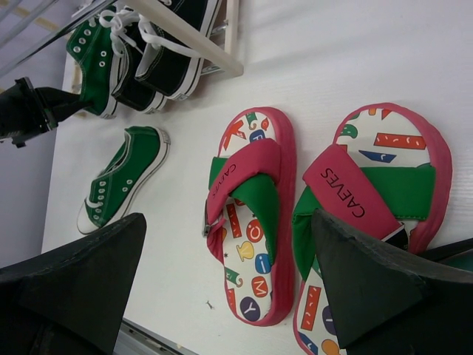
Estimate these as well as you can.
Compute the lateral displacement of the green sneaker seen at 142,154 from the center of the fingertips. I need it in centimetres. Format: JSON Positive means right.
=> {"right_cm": -14.3}
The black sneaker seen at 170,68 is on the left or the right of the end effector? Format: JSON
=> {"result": "left"}
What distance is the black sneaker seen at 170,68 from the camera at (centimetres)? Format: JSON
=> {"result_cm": 38.7}
